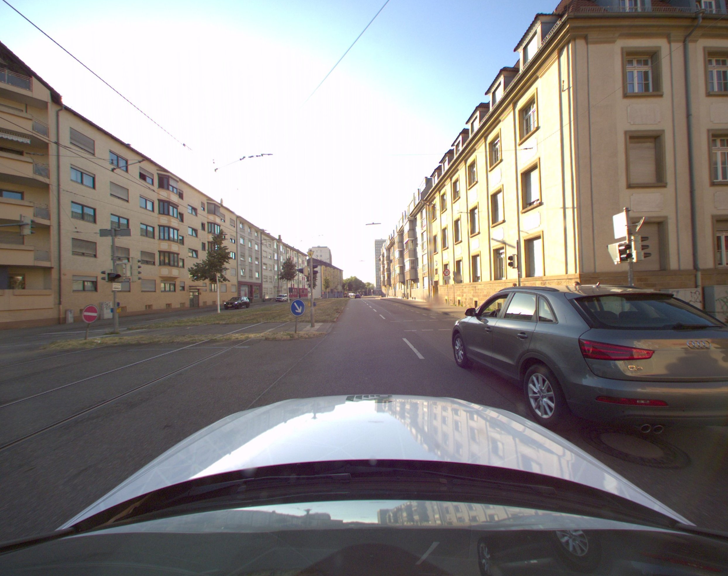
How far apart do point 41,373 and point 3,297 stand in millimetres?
18895

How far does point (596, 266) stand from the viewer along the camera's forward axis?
11.0 m

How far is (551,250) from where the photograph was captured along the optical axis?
40.9 ft

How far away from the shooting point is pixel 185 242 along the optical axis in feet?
116

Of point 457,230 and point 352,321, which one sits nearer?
point 352,321

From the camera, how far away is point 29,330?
57.5ft

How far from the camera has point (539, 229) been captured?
13.3m

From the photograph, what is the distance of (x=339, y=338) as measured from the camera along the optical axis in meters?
9.73

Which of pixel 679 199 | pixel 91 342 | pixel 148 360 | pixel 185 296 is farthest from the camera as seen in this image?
pixel 185 296

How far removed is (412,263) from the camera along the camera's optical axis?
39.6 metres

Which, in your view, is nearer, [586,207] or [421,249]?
[586,207]

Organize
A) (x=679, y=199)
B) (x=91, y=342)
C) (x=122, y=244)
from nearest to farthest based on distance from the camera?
1. (x=91, y=342)
2. (x=679, y=199)
3. (x=122, y=244)

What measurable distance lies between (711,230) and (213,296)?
46979mm

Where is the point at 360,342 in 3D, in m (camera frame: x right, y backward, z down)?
(-0.09, -8.77, 1.67)

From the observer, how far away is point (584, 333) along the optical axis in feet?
8.85

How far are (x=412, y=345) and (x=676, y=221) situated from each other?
12.0 metres

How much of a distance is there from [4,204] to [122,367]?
2108 cm

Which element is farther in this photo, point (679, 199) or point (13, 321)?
point (13, 321)

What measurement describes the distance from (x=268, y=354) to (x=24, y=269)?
24.0 meters

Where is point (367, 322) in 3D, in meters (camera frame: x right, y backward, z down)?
(0.18, -14.81, 1.77)

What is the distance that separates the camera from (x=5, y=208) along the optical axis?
17417 mm

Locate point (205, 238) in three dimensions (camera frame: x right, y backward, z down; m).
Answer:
(-22.28, -40.00, -6.83)

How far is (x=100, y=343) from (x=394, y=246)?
2084 inches
